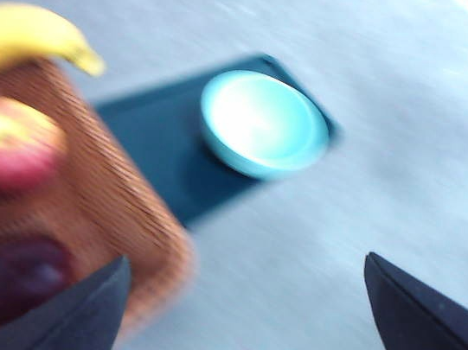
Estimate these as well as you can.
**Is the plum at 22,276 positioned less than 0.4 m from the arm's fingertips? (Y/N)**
Y

